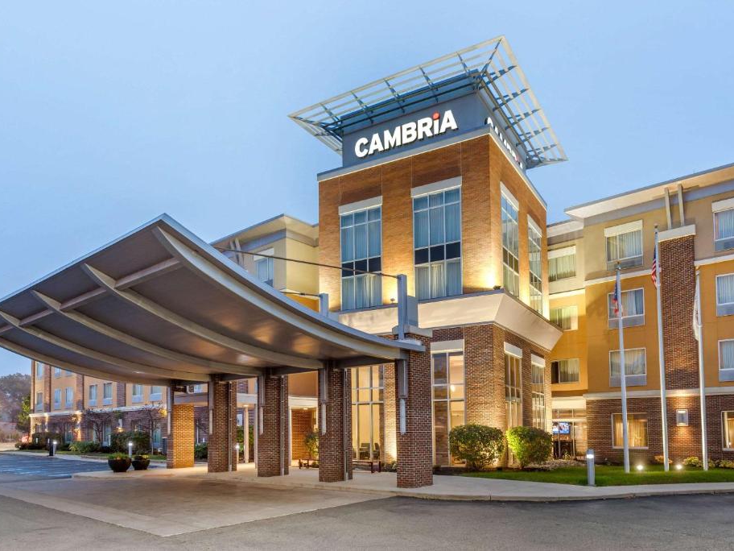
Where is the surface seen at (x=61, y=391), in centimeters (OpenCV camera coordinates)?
(-2971, 1123, 6843)

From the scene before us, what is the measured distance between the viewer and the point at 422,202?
34.5 meters

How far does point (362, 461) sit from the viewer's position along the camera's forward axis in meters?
33.7

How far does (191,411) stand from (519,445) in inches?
603

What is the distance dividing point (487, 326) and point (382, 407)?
6.45 m

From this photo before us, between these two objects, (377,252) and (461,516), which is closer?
(461,516)

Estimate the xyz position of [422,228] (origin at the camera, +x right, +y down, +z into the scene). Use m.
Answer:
(2.72, -2.29, 34.33)

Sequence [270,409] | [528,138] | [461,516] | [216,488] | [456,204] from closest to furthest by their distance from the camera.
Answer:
1. [461,516]
2. [216,488]
3. [270,409]
4. [456,204]
5. [528,138]

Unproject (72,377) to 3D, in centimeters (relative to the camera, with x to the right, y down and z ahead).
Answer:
(-2801, 966, 6681)

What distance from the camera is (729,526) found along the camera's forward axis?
15.2 m

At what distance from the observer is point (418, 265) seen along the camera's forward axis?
34.3 meters

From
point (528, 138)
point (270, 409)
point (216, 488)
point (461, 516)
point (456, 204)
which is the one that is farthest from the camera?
point (528, 138)

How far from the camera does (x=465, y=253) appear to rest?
32677mm

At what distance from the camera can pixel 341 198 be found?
37275mm

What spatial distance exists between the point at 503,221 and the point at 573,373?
13.3 meters

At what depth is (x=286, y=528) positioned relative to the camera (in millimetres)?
15383

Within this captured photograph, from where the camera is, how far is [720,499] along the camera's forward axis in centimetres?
2017

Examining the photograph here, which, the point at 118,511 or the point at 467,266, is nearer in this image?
the point at 118,511

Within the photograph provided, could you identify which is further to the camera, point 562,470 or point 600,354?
point 600,354

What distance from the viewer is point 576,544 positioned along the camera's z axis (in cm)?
1318

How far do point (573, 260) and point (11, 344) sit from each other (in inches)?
1219

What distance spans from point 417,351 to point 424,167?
547 inches

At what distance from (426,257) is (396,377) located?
1197 cm
